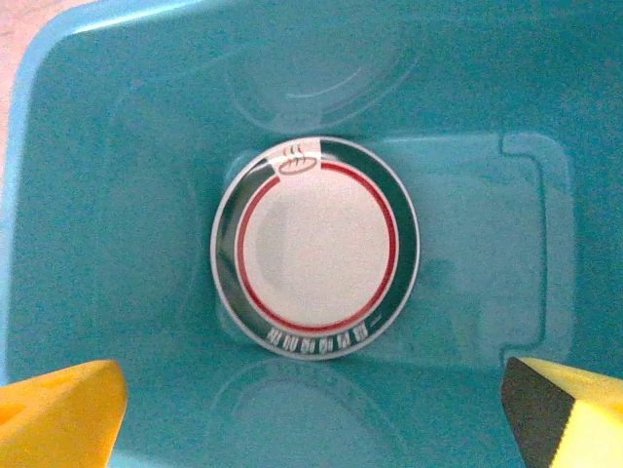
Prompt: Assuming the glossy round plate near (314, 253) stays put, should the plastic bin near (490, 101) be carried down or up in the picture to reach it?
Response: down

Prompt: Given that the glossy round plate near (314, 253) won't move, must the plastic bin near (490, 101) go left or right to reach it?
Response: left

